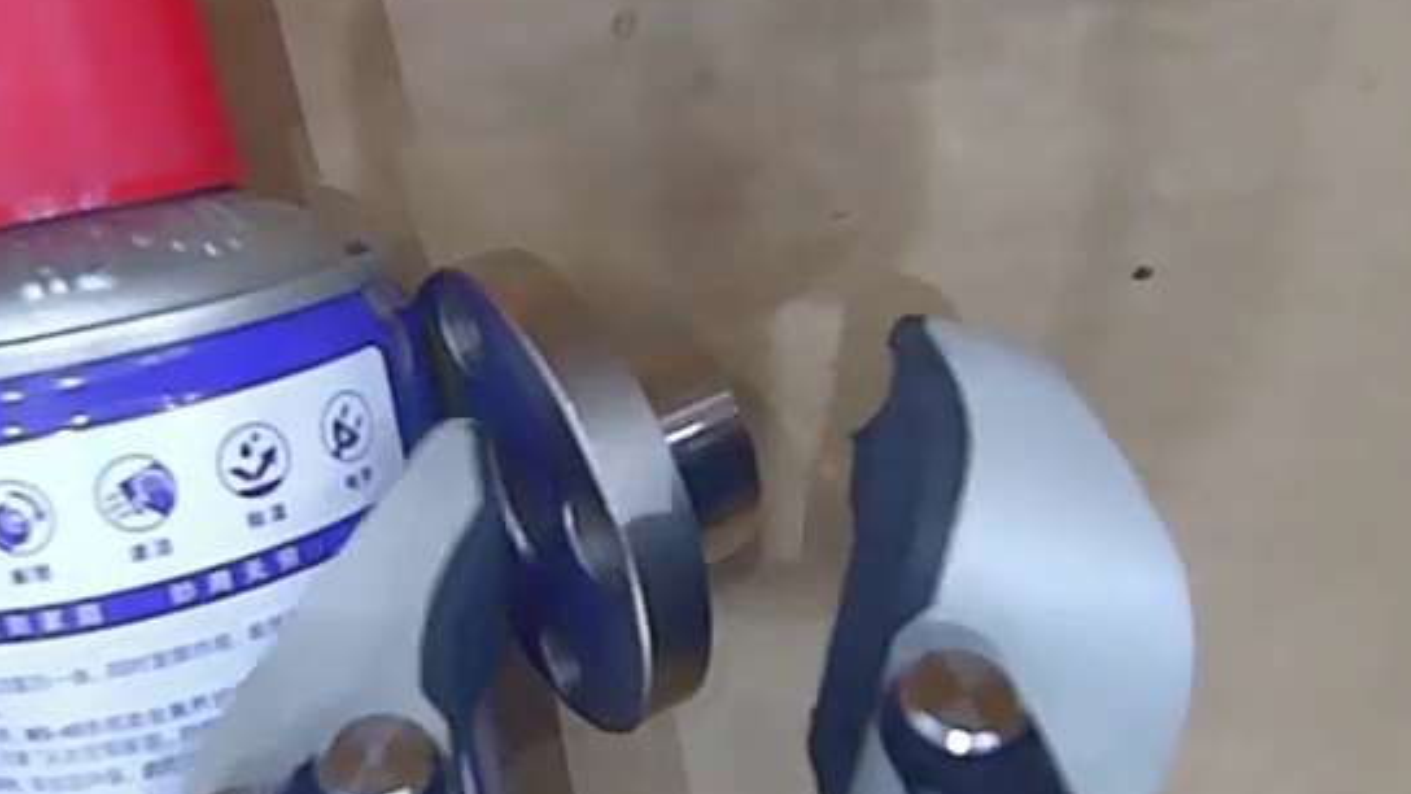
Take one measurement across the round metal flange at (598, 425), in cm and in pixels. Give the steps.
Real size ≈ 4.5 cm
Endpoints: (549, 269), (684, 697)
Apparent size = sqrt((684 - 549)^2 + (697 - 269)^2) = 449 px
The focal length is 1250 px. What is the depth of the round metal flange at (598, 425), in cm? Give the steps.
Depth = focal length * real size / apparent size = 1250 * 4.5 / 449 = 12.5 cm
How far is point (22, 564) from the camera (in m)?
0.111
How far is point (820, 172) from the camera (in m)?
0.145
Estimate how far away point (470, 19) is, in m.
0.149
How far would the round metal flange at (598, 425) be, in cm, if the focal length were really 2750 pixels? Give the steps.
Depth = focal length * real size / apparent size = 2750 * 4.5 / 449 = 27.6 cm
